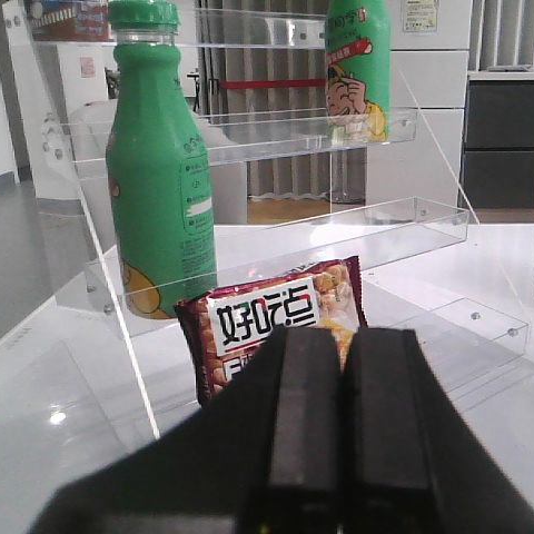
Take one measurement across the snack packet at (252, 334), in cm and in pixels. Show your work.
True span: about 13.0 cm
Edge pixels: (190, 351), (360, 307)
Span in pixels = sqrt((360 - 190)^2 + (351 - 307)^2) = 176 px
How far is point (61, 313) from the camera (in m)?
0.616
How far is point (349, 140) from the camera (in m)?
0.526
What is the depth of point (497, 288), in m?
0.682
